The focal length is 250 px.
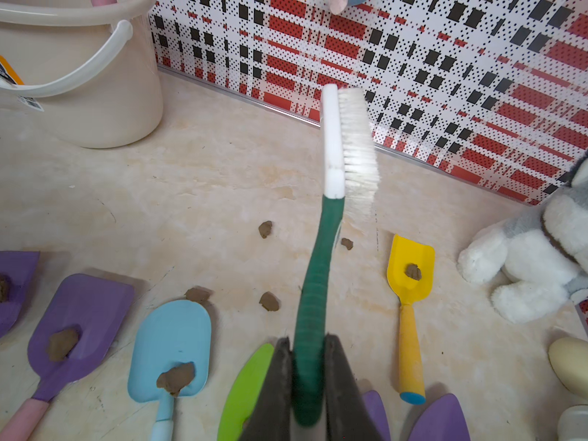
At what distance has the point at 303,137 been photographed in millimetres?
512

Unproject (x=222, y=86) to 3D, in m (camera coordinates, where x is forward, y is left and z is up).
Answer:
(0.604, 0.172, 0.305)

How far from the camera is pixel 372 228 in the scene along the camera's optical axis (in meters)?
0.41

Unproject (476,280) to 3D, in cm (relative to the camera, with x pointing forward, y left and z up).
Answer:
(36.9, -28.3, -8.6)

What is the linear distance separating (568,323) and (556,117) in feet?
1.13

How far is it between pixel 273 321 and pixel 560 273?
14.07 inches

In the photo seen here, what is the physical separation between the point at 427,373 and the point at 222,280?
0.898 feet

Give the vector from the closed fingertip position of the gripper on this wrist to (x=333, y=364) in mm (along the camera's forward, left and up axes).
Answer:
(-17, -7, 7)

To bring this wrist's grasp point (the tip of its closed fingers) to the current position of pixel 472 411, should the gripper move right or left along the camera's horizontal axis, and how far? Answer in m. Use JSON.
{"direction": "right", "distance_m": 0.202}

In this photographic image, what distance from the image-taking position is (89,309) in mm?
267

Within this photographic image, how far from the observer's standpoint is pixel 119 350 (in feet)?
0.86

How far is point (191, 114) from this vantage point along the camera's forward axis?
48.9 centimetres

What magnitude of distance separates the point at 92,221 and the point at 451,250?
53.6 centimetres

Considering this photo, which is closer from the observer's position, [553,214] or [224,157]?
[553,214]

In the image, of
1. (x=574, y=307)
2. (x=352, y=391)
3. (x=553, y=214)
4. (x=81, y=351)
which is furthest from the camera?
(x=574, y=307)

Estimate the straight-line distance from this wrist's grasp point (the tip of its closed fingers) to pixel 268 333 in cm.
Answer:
21.1

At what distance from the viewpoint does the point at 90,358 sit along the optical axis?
0.25 m

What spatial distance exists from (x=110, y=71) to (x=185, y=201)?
0.17 m

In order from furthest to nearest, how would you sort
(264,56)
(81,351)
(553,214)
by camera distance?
1. (264,56)
2. (553,214)
3. (81,351)

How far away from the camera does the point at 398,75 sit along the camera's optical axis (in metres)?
0.48

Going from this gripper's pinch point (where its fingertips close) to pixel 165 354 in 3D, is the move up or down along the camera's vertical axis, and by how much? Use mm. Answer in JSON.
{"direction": "down", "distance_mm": 78}

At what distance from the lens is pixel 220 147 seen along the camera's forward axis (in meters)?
0.45

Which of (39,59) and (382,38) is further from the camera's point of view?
(382,38)

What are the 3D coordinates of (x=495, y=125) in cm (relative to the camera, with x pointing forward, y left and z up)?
(47.9, -41.3, 18.1)

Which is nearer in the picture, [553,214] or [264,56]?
[553,214]

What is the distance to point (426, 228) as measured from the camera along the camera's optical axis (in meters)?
0.43

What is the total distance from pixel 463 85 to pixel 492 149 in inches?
6.05
